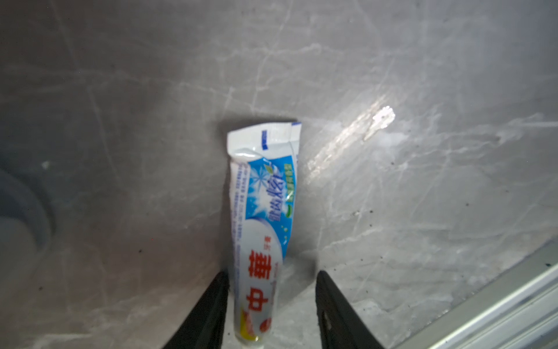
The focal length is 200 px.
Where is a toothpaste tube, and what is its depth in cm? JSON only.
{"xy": [262, 147], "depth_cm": 7.1}
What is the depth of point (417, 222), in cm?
9.6
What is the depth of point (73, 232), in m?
0.081
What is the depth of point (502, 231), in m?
0.103
